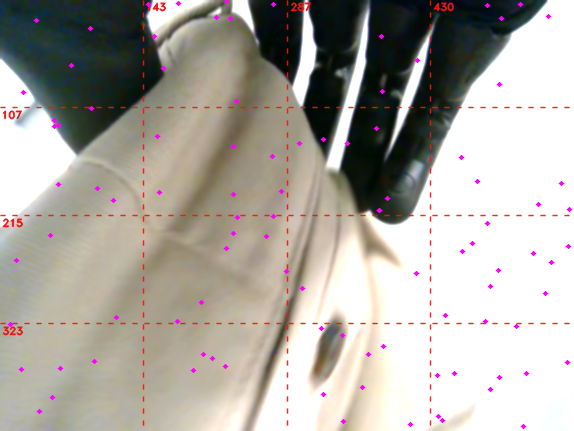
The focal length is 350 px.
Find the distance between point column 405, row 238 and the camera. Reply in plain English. Close to 49.6 centimeters.
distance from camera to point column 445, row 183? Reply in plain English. Close to 50.2 centimeters.
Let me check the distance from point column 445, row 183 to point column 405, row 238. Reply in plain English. Around 9.8 centimeters, point to point.
